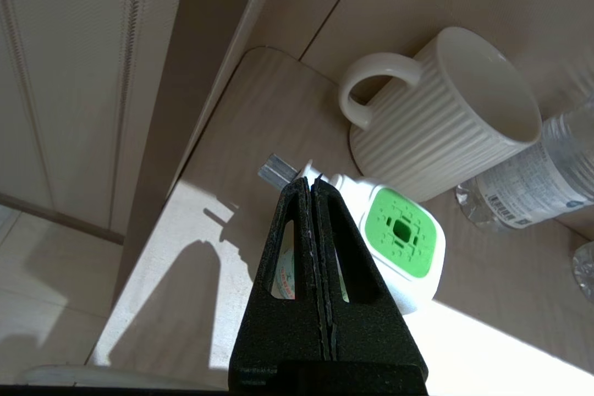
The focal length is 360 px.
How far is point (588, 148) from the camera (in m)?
0.234
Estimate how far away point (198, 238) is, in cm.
20.4
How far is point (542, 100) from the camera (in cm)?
27.0
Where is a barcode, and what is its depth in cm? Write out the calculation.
Location: (493, 199)
Edge pixels: (489, 196), (511, 220)
Span in the image = √((511 − 489)² + (220 − 196)²) = 33 px
Physical span ≈ 2.6 cm
Depth = focal length × physical span / span in the image = 360 × 2.6 / 33 = 28.4 cm
